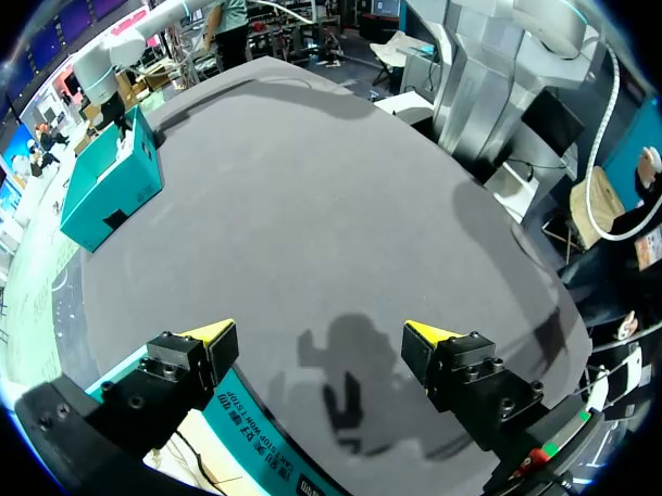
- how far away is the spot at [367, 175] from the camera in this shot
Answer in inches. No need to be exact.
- 17 in, roughly.
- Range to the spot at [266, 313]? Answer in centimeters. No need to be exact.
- 33 cm, roughly.
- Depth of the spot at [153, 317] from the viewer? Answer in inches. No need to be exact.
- I'd estimate 13 in.
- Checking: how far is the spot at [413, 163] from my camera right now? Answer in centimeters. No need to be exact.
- 46 cm or so.
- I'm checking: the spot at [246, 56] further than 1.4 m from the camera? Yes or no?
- Yes.
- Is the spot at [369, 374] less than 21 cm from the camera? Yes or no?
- No.
